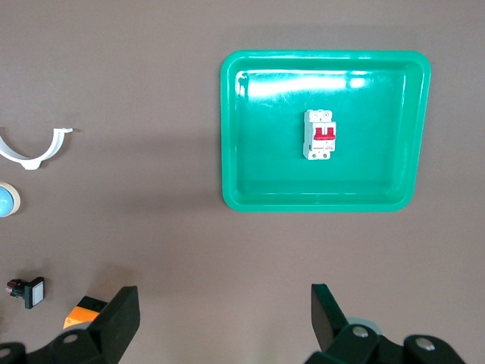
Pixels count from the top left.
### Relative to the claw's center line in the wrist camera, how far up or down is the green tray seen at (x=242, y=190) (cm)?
0.3 centimeters up

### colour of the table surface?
greyish brown

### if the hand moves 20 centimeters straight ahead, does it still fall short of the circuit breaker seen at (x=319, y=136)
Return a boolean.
true

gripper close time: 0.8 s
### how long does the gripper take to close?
The gripper takes 0.8 s to close.

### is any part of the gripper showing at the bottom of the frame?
Yes, two black gripper fingers are visible along the bottom edge.

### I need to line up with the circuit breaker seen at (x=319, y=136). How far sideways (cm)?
12.7 centimeters to the right

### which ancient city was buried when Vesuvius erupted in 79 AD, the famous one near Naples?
Pompeii was buried by that eruption.

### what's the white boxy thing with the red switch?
It's a circuit breaker.

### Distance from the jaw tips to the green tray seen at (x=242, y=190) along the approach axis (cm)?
about 37.0 centimeters

